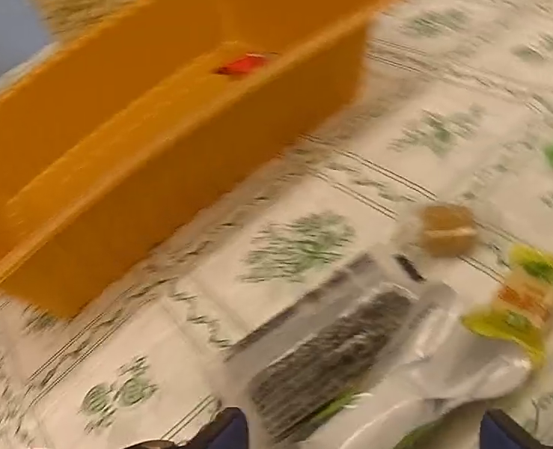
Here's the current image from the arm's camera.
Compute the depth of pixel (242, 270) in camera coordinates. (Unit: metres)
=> 0.250 m
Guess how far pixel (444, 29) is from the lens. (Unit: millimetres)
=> 353 mm
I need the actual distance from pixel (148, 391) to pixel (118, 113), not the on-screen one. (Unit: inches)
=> 9.7 in
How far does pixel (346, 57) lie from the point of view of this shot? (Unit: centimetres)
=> 28.5 cm
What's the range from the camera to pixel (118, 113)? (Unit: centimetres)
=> 40.4 cm
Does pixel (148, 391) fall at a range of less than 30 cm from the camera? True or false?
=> true
